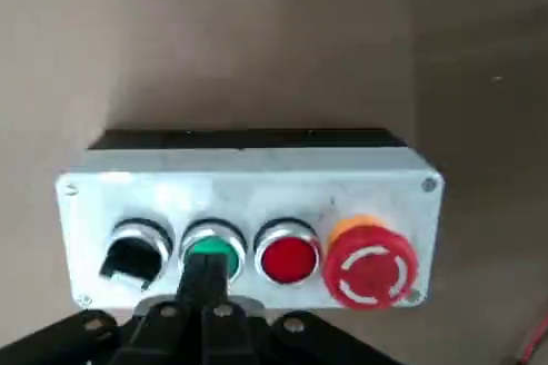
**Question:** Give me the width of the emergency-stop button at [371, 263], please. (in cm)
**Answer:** 3.8 centimeters

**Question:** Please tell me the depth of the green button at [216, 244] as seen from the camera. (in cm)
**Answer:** 18.5 centimeters

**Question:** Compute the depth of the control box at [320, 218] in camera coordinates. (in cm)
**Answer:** 18.9 centimeters

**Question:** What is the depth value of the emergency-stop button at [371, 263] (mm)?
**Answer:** 174 millimeters

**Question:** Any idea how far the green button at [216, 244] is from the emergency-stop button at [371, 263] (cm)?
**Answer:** 6.4 centimeters

